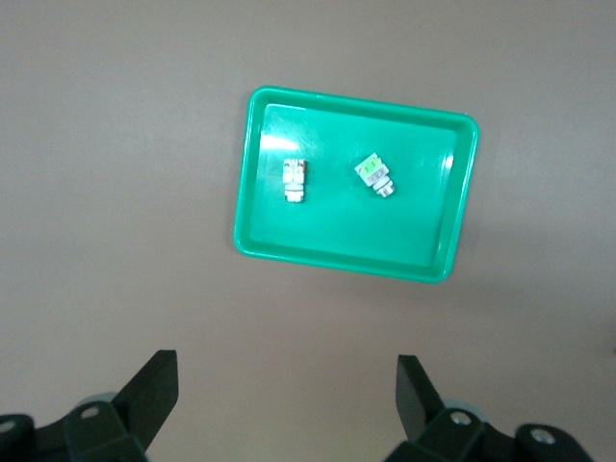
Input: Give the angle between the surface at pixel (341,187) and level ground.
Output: about 0°
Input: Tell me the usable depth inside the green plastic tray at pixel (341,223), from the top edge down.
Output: about 24 mm
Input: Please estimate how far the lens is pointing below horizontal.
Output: about 81°
